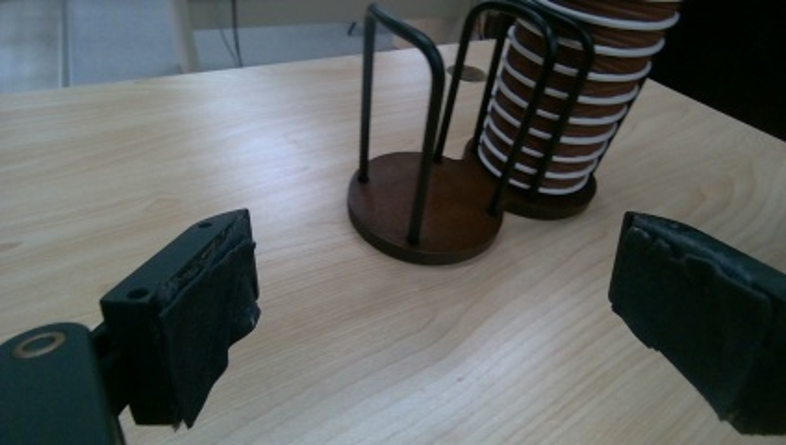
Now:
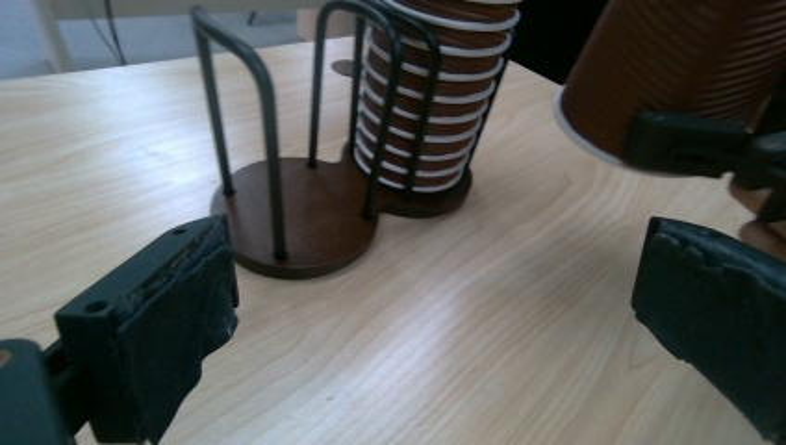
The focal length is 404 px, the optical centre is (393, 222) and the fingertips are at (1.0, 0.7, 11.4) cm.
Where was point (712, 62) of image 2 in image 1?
out of view
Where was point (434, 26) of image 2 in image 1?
[589, 25]
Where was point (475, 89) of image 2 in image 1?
[620, 91]
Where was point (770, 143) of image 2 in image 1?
out of view
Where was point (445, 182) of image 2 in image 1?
[571, 186]
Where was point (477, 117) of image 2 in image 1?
[615, 120]
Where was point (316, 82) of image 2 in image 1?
[455, 80]
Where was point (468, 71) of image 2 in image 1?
[617, 71]
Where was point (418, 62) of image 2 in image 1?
[568, 62]
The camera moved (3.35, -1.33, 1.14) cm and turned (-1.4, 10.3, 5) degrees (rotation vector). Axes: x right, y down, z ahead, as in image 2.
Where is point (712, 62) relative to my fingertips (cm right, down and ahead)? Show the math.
Same point in image 1: out of view, so can't triangulate
Estimated depth ≈ 16.1 cm
Right of the camera ≈ 12.9 cm
Down from the camera ≈ -6.5 cm
Offset = (right, down, depth) - fingertips = (12.9, -6.5, 16.1) - (1.0, 0.7, 11.4) = (11.9, -7.2, 4.7) cm
Between the fingers? no
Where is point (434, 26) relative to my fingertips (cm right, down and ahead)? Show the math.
Same point in image 1: (589, 25)
Lens distortion: small
With the camera's turn undone = (589, 25) rotated by (1.4, -10.3, -5) degrees = (491, 13)
Disparity in x = 491 - 434 = 57 px
Pixels from centre = 491 - 393 = 98 px
Depth = (focal length · move right - pixels from centre · move ahead) / disparity = (404 · 3.35 - 98 · 1.14) / 57 = (1353.4 - 111.72) / 57 = 1241.68 / 57 = 21.8 cm
Right of the camera = (x - centre x) · depth / focal length = (434 - 393) · 21.8 / 404 = 2.2 cm
Down from the camera = (y - centre y) · depth / focal length = (26 - 222) · 21.8 / 404 = -10.6 cm
Offset = (right, down, depth) - fingertips = (2.2, -10.6, 21.8) - (1.0, 0.7, 11.4) = (1.2, -11.3, 10.4) cm
Between the fingers? no
